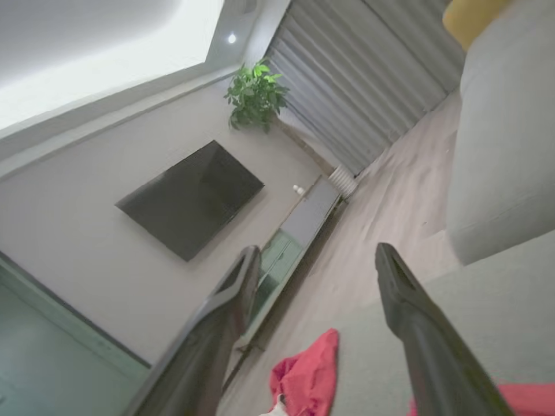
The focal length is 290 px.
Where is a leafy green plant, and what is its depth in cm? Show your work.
Position in the image: (256, 93)
Endpoints: (234, 127), (271, 74)
Size in pixels = √((271 − 234)² + (127 − 74)²) = 65 px
Physical size ≈ 75.3 cm
Depth = focal length × physical size / size in pixels = 290 × 75.3 / 65 = 336.0 cm
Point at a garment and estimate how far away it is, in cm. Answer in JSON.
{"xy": [304, 374], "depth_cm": 49.8}
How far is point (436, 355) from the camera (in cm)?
6.7
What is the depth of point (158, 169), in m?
2.577
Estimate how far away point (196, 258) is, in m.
2.453
